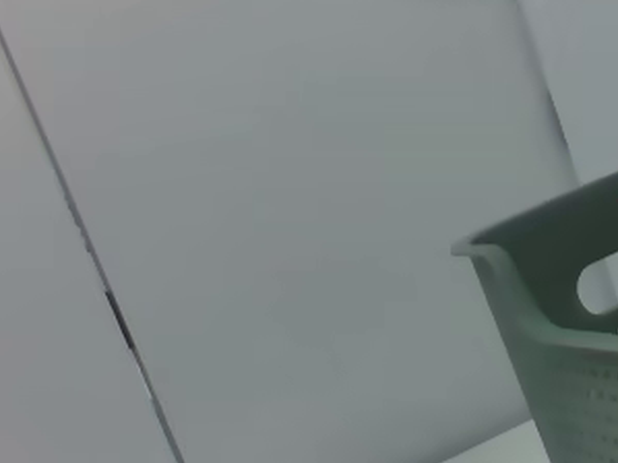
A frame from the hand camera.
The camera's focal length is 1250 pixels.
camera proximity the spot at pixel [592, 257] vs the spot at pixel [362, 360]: the spot at pixel [592, 257]
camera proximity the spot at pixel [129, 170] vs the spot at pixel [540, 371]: the spot at pixel [540, 371]
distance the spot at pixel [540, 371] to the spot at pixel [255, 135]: 42.2 centimeters
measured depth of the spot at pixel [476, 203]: 94.7 centimeters
